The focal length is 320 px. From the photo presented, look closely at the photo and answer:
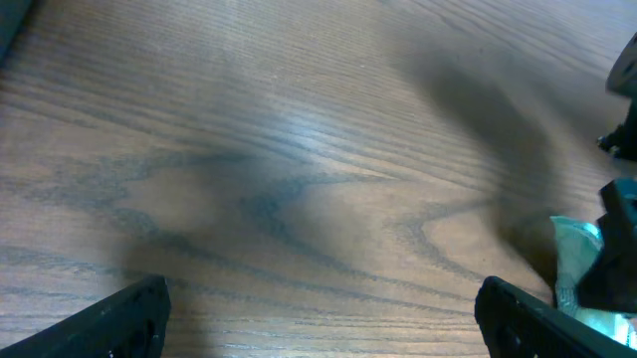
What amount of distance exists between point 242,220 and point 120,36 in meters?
0.14

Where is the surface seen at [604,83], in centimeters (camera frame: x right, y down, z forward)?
(35.8, -12.3, 40.4)

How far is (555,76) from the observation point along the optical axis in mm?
372

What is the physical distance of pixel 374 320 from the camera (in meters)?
0.21

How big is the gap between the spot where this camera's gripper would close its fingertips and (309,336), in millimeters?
112

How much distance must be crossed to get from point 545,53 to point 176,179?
0.43m

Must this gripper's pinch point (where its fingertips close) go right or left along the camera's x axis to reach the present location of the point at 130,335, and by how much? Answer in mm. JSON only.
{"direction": "left", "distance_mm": 48}

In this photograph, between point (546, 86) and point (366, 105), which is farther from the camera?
point (546, 86)

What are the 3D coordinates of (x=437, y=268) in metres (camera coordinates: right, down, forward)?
(0.085, 0.065, 0.235)

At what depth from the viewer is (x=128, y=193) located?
181 mm

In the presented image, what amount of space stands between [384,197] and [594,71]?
1.231 feet

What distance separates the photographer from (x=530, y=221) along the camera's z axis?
283mm

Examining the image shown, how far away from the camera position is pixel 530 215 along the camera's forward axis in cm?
28.5

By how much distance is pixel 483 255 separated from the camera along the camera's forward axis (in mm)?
254

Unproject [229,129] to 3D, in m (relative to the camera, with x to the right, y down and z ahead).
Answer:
(-0.060, -0.033, 0.213)

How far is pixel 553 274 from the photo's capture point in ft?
0.90

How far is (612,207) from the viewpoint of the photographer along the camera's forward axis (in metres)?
0.19

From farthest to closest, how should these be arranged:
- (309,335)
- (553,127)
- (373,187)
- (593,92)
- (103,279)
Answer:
1. (593,92)
2. (553,127)
3. (373,187)
4. (309,335)
5. (103,279)

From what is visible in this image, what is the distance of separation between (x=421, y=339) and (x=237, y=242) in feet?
0.45

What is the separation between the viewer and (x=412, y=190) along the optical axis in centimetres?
24.9

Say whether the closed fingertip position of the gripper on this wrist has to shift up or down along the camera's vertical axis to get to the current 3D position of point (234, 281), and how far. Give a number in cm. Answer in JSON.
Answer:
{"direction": "down", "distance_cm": 2.5}

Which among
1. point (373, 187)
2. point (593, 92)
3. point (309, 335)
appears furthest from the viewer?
point (593, 92)

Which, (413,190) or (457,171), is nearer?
(413,190)

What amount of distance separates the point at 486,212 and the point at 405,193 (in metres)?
0.08

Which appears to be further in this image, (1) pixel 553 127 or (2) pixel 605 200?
(1) pixel 553 127

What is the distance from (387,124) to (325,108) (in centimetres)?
5.3

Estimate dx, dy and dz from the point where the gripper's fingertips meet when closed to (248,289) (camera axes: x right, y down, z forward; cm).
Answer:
(-4.1, 3.0, 9.1)
